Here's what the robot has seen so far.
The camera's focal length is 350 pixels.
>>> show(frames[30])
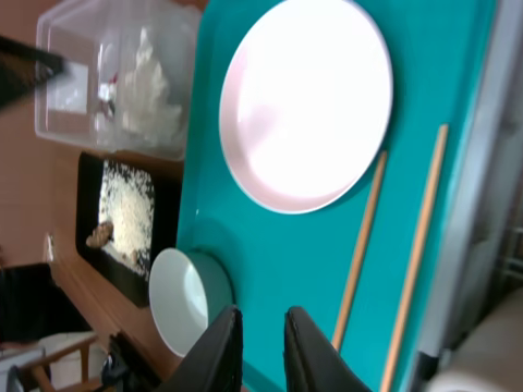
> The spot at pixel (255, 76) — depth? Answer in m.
0.36 m
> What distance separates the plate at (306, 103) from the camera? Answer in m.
0.32 m
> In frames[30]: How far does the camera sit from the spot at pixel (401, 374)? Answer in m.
0.26 m
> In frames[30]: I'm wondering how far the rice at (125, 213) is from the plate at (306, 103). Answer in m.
0.39 m
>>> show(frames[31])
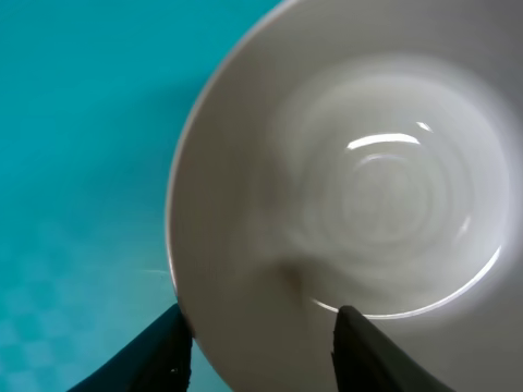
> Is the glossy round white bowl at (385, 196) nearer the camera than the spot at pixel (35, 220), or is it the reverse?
the glossy round white bowl at (385, 196)
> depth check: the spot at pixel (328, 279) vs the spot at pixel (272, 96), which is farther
the spot at pixel (328, 279)
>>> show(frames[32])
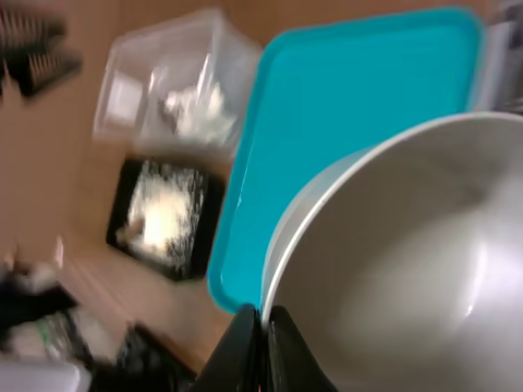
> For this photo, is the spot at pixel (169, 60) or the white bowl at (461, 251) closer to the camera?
the white bowl at (461, 251)
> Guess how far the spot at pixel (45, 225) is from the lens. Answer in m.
0.92 m
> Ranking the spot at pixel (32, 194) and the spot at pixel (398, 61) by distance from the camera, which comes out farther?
the spot at pixel (32, 194)
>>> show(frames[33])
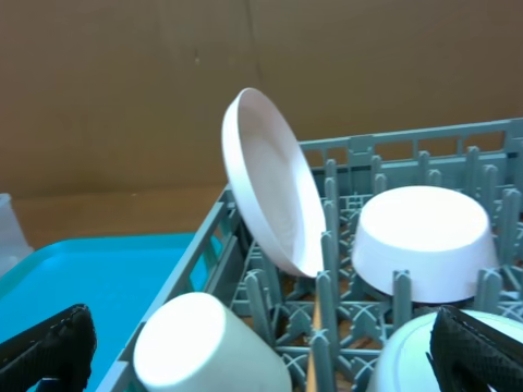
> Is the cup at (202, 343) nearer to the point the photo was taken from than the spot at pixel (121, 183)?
yes
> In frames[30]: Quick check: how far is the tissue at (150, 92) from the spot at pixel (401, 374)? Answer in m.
0.39 m
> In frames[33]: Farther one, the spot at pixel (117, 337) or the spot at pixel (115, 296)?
the spot at pixel (115, 296)
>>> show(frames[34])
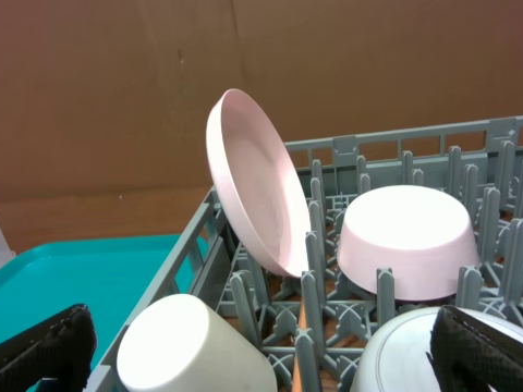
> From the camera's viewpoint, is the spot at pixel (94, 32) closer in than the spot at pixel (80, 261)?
no
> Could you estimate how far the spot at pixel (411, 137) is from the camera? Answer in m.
0.45 m
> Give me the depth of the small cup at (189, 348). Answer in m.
0.18 m
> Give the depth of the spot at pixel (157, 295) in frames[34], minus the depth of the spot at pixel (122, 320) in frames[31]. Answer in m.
0.10 m
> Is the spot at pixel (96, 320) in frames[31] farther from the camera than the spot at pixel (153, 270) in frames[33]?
no
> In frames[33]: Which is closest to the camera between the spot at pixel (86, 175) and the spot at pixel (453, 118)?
the spot at pixel (453, 118)
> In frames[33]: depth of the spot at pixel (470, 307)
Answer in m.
0.26 m
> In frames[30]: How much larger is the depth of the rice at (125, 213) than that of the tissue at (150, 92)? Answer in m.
0.15 m
